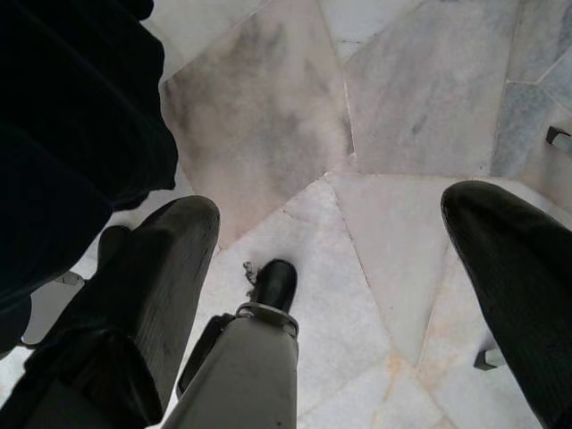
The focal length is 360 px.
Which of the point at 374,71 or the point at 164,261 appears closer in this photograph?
the point at 164,261

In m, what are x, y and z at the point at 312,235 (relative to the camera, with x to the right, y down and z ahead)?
(0.043, 0.046, 0.639)

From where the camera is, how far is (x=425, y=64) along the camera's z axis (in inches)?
24.57

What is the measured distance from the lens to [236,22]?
632 mm

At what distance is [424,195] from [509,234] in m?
0.588

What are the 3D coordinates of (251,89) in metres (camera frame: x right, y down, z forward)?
(-0.063, -0.210, 0.636)

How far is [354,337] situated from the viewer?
644mm

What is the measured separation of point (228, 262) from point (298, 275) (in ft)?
0.420

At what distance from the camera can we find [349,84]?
0.629 meters

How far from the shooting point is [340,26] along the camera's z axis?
628mm

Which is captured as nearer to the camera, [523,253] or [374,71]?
[523,253]

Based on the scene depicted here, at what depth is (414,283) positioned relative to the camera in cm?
63.5

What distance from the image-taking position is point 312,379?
2.134 ft

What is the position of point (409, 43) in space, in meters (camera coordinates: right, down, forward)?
(0.211, -0.287, 0.624)

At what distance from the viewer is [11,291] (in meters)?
0.173

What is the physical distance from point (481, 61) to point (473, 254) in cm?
66.1

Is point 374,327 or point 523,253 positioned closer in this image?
point 523,253

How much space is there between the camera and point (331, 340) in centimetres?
64.5

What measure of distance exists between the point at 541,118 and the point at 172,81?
64.2 cm

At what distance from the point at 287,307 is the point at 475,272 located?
0.547 m

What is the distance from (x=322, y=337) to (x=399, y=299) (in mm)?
153
